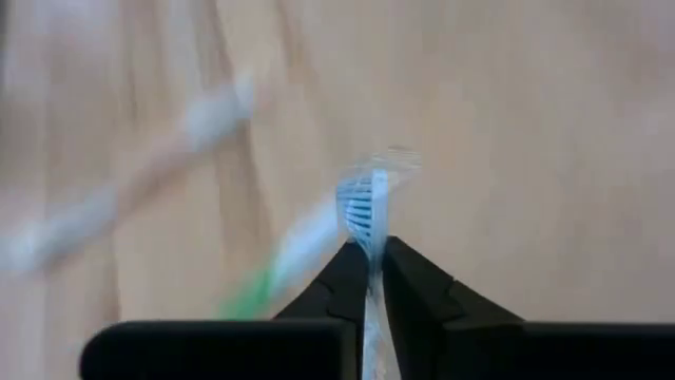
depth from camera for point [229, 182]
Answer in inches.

About 7.6 inches.

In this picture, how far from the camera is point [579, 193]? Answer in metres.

About 0.159 metres.

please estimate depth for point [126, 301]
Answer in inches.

About 7.1 inches.

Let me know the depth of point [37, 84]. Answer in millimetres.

About 245 millimetres.

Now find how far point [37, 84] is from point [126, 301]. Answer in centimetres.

About 18.3 centimetres.

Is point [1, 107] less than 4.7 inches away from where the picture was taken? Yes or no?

No.

